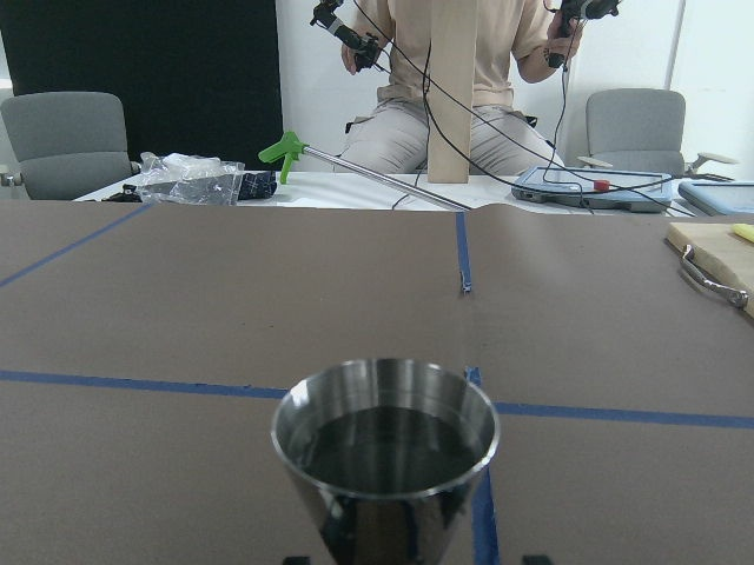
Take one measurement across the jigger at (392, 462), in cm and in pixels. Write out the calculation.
Actual size ≈ 4.4 cm
Endpoints: (284, 462), (489, 462)
Size in pixels = 489 − 284 = 205 px
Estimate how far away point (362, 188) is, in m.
1.217
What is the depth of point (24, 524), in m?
0.236
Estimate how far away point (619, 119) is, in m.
2.261
